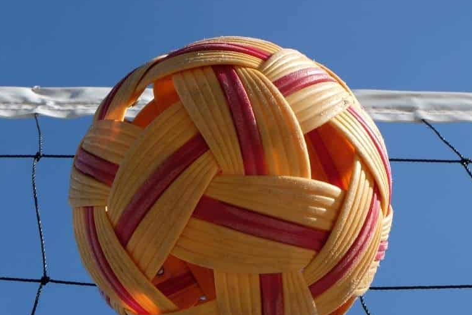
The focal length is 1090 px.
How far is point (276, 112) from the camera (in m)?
0.45
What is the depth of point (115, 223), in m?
0.47
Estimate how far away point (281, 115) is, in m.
0.45
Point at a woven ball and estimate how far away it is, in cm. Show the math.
Location: (231, 199)
Opposite edges: (105, 297), (358, 104)
Size in pixels = sqrt((358 - 105)^2 + (297 - 104)^2) = 318 px
Actual size ≈ 13.4 cm
Distance from the camera = focal length * actual size / size in pixels = 1090 * 13.4 / 318 = 45.9 cm
